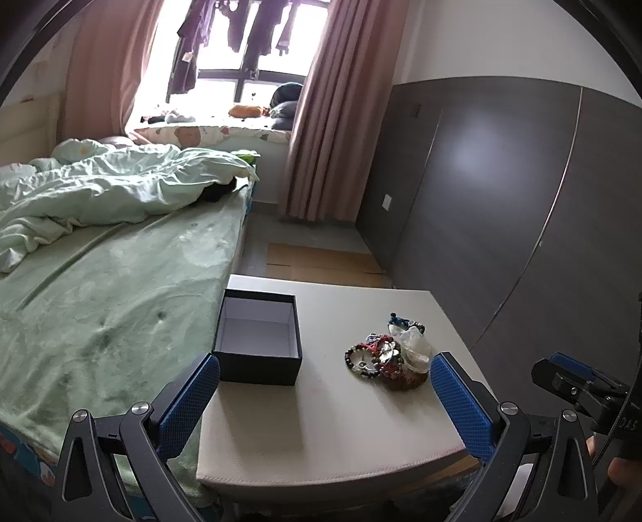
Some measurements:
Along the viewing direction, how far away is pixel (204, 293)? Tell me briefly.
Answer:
The range from the camera to pixel (204, 293) is 39.5 cm.
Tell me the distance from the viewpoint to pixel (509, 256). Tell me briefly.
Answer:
Measured from the camera, pixel (509, 256) is 62.5 cm away.
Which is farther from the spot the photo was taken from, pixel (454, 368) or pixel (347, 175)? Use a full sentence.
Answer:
Out of pixel (454, 368) and pixel (347, 175), the one further from the camera is pixel (347, 175).
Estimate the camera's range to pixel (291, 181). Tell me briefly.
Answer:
The z-distance from the camera to pixel (291, 181) is 161.3 cm.
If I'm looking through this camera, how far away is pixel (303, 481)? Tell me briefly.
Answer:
The picture puts pixel (303, 481) at a depth of 17.6 cm.
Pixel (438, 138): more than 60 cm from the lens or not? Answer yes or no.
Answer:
yes
